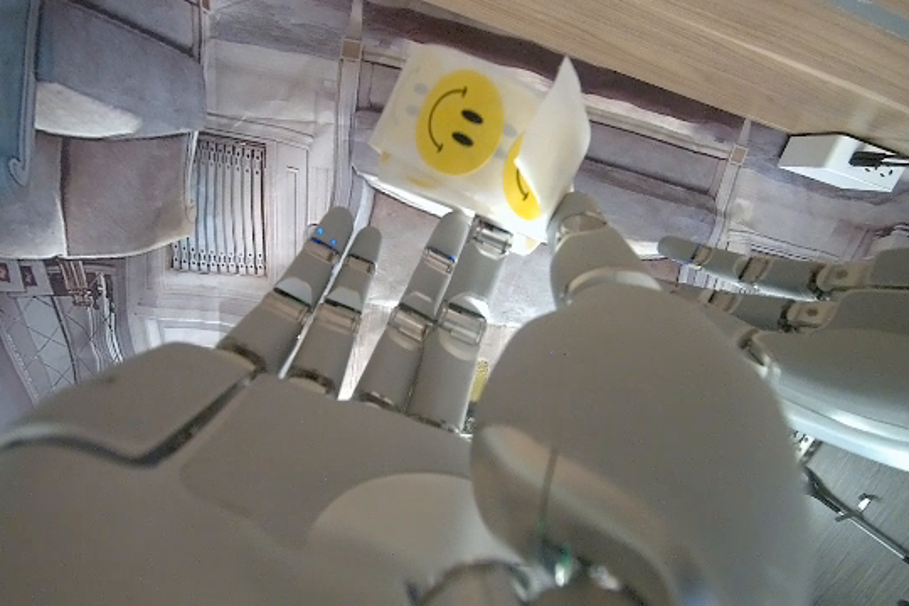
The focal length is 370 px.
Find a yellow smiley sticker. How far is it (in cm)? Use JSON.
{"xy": [460, 123], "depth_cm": 12.1}
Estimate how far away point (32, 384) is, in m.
0.63
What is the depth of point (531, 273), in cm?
60.4
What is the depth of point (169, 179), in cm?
53.5
